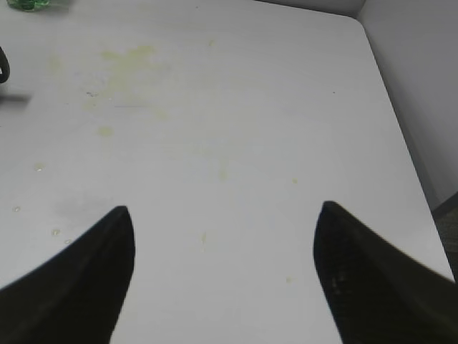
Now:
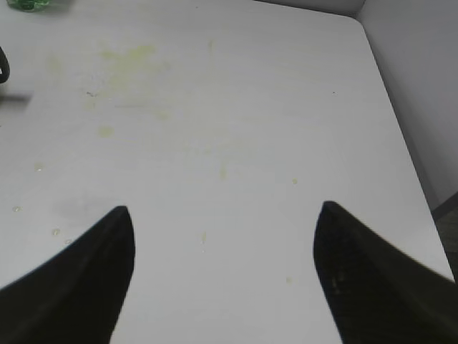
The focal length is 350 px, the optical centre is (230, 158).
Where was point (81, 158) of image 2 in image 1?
[81, 158]
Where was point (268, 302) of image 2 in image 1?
[268, 302]
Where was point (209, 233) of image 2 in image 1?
[208, 233]
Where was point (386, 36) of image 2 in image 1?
[386, 35]
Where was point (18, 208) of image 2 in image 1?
[17, 208]
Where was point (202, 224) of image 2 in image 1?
[202, 224]
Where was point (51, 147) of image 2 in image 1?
[50, 147]
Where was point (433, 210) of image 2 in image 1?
[433, 210]
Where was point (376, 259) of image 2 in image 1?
on the gripper
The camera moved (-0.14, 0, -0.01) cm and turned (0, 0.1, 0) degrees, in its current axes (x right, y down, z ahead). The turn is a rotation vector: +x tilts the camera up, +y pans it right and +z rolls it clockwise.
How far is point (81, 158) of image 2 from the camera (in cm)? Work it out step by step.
Match in image 1: (81, 158)
Lens distortion: small
Corrected for the turn = (81, 158) rotated by (0, -0.1, 0) degrees = (80, 158)
Shift in x = 80 − 81 = -1 px, too small to triangulate
Depth by eye ≈ 36.4 cm
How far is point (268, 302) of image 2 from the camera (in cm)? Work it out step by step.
Match in image 1: (268, 302)
Lens distortion: small
Corrected for the turn = (268, 302) rotated by (0, -0.1, 0) degrees = (267, 302)
Shift in x = 267 − 268 = -1 px, too small to triangulate
Depth by eye ≈ 30.3 cm
